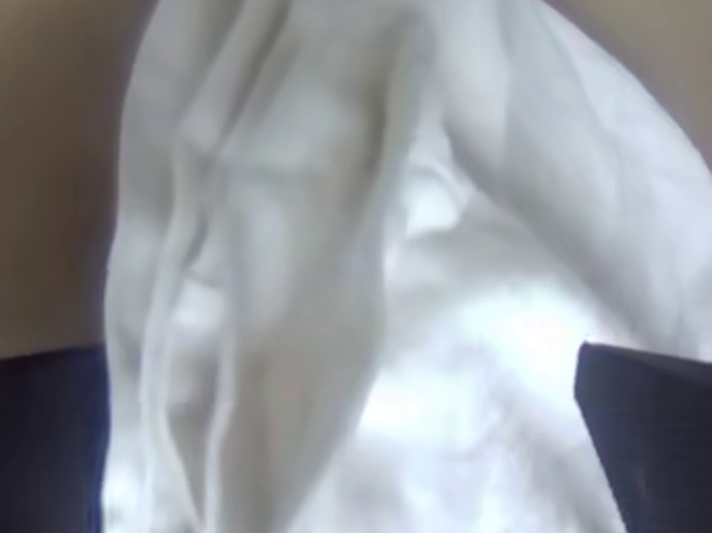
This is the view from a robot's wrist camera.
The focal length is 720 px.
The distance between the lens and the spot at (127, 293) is 104mm.
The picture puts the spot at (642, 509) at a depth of 88mm.
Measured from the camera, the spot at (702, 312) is 314mm away.
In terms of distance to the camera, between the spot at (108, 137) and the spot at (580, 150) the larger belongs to the spot at (580, 150).
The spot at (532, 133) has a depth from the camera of 196mm.
